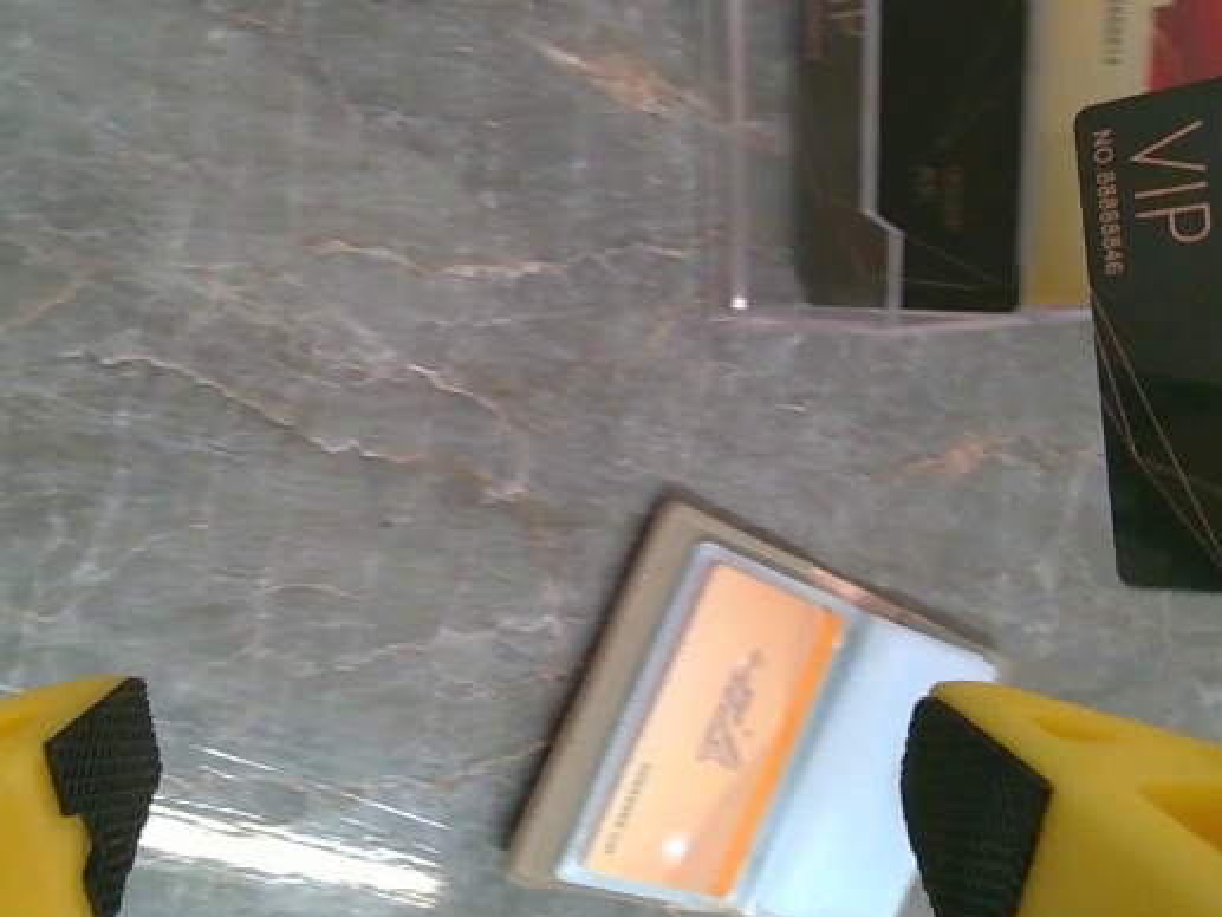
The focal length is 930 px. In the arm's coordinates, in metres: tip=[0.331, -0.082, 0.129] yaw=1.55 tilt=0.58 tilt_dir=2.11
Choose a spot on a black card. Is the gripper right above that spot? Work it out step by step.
Black card: at (1192, 334)
Spot straight below the gripper: (266, 472)
Offset right in the picture ≈ 0.128 m
Offset up in the picture ≈ 0.030 m
Picture right, in the arm's axes = (cos(yaw), sin(yaw)) = (cos(1.55), sin(1.55)) = (0.021, 1.000)
Picture up, in the arm's axes = (-sin(yaw), cos(yaw)) = (-1.000, 0.021)
Move = offset right × picture right + offset up × picture up = 0.128 × (0.021, 1.000) + 0.030 × (-1.000, 0.021) = (-0.027, 0.129) m
New position = tip + move = (0.331, -0.082) + (-0.027, 0.129) = (0.304, 0.047) m
Distance to move = √((-0.027)² + 0.129²) = 0.132 m
Lined up (within 0.02 m)? 0.132 ≥ 0.02, so no
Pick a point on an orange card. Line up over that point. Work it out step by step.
Orange card: at (717, 736)
Spot straight below the gripper: (266, 472)
Offset right in the picture ≈ 0.114 m
Offset up in the picture ≈ -0.088 m
Picture right, in the arm's axes = (cos(yaw), sin(yaw)) = (cos(1.55), sin(1.55)) = (0.021, 1.000)
Picture up, in the arm's axes = (-sin(yaw), cos(yaw)) = (-1.000, 0.021)
Move = offset right × picture right + offset up × picture up = 0.114 × (0.021, 1.000) + (-0.088) × (-1.000, 0.021) = (0.090, 0.112) m
New position = tip + move = (0.331, -0.082) + (0.090, 0.112) = (0.421, 0.030) m
Distance to move = √(0.090² + 0.112²) = 0.144 m
Lined up already (within 0.02 m)? 0.144 ≥ 0.02, so no
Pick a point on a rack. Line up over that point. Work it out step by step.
Rack: at (767, 48)
Spot straight below the gripper: (266, 472)
Offset right in the picture ≈ 0.131 m
Offset up in the picture ≈ 0.094 m
Picture right, in the arm's axes = (cos(yaw), sin(yaw)) = (cos(1.55), sin(1.55)) = (0.021, 1.000)
Picture up, in the arm's axes = (-sin(yaw), cos(yaw)) = (-1.000, 0.021)
Move = offset right × picture right + offset up × picture up = 0.131 × (0.021, 1.000) + 0.094 × (-1.000, 0.021) = (-0.091, 0.133) m
New position = tip + move = (0.331, -0.082) + (-0.091, 0.133) = (0.240, 0.051) m
Distance to move = √((-0.091)² + 0.133²) = 0.161 m
Lined up already (within 0.02 m)? 0.161 ≥ 0.02, so no
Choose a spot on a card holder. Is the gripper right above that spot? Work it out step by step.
Card holder: at (849, 816)
Spot straight below the gripper: (266, 472)
Offset right in the picture ≈ 0.164 m
Offset up in the picture ≈ -0.128 m
Picture right, in the arm's axes = (cos(yaw), sin(yaw)) = (cos(1.55), sin(1.55)) = (0.021, 1.000)
Picture up, in the arm's axes = (-sin(yaw), cos(yaw)) = (-1.000, 0.021)
Move = offset right × picture right + offset up × picture up = 0.164 × (0.021, 1.000) + (-0.128) × (-1.000, 0.021) = (0.131, 0.161) m
New position = tip + move = (0.331, -0.082) + (0.131, 0.161) = (0.462, 0.079) m
Distance to move = √(0.131² + 0.161²) = 0.208 m
Lined up (within 0.02 m)? 0.208 ≥ 0.02, so no
